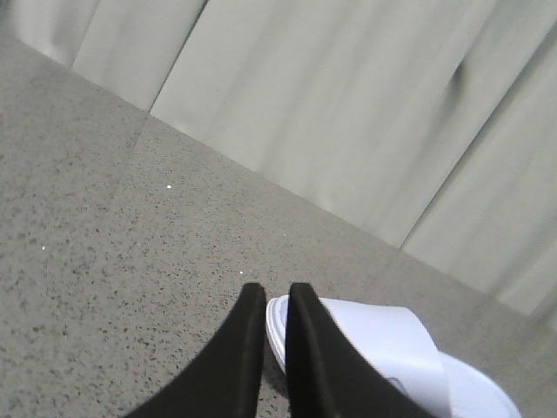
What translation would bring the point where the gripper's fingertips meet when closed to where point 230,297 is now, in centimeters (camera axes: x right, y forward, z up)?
(-3.9, 22.8, -5.2)

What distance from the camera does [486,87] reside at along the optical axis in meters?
0.602

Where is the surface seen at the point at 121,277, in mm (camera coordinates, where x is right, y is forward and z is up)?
(-109, 299, -59)

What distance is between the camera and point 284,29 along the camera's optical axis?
0.579m

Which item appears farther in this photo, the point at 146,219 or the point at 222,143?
the point at 222,143

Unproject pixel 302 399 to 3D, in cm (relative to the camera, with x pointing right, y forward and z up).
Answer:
(0.4, 8.3, -4.0)

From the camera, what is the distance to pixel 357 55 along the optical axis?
594mm

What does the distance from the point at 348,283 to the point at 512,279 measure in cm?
38.5

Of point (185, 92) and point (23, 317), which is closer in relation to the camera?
point (23, 317)

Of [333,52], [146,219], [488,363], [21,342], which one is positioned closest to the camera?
[21,342]

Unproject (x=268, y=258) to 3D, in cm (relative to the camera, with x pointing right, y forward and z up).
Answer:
(-1.1, 43.6, -6.7)

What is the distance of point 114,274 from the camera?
29.8 centimetres

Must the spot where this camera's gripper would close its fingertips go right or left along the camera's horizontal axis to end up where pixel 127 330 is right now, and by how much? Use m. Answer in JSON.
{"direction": "left", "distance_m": 0.092}

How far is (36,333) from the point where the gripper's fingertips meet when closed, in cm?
17.6

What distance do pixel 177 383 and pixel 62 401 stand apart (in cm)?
17.9

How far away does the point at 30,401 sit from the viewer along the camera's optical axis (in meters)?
0.199

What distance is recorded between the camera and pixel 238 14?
571mm

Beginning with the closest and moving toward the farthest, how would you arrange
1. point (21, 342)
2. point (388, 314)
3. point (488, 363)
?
point (21, 342) → point (388, 314) → point (488, 363)

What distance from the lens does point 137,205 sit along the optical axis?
1.288 feet

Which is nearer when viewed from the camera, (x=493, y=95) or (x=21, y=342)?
(x=21, y=342)

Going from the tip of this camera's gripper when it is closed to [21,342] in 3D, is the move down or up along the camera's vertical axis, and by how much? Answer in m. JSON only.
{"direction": "down", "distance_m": 0.044}

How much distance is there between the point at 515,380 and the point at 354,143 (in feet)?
1.167

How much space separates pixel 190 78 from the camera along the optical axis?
0.600m

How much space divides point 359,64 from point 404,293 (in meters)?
0.313

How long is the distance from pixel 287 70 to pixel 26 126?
331 millimetres

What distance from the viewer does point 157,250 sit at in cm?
34.8

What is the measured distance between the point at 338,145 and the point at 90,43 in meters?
0.373
